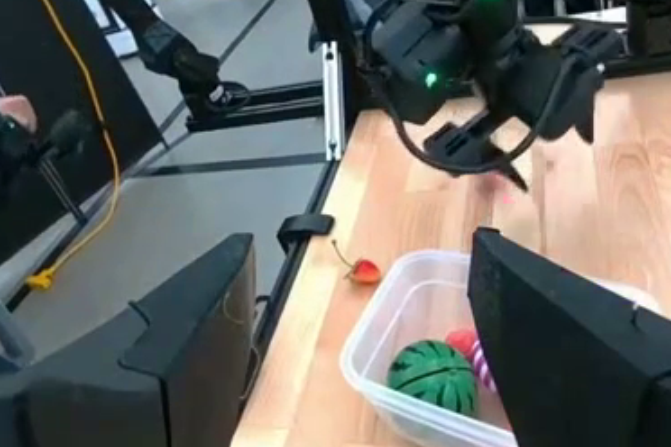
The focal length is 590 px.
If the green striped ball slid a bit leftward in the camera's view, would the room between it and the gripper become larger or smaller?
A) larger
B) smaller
B
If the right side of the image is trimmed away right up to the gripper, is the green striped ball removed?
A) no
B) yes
B
